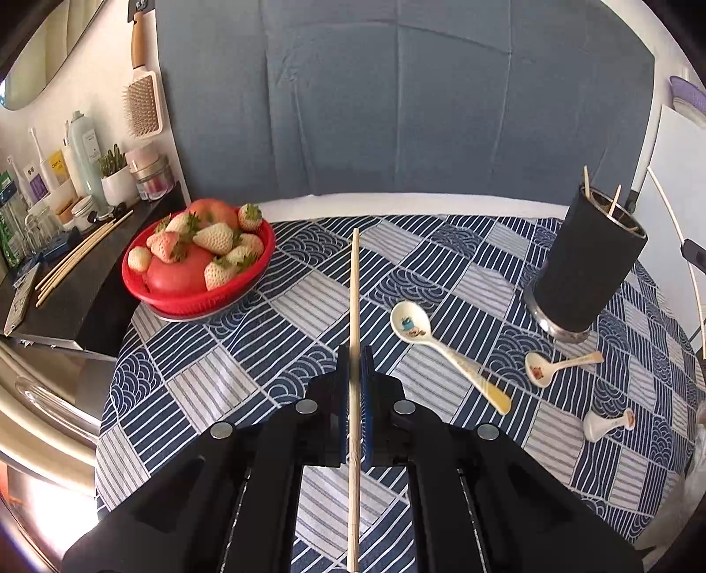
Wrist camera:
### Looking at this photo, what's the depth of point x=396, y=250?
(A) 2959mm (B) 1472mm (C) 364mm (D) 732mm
(C) 364mm

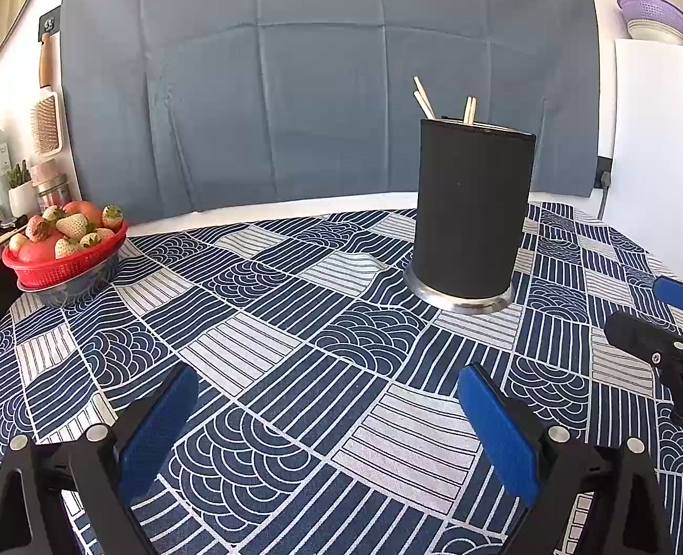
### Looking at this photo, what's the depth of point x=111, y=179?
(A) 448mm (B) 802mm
(A) 448mm

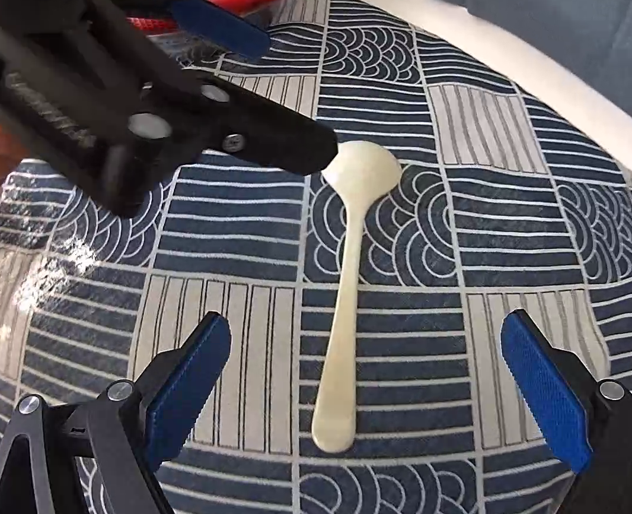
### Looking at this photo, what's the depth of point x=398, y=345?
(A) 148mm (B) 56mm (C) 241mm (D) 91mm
(A) 148mm

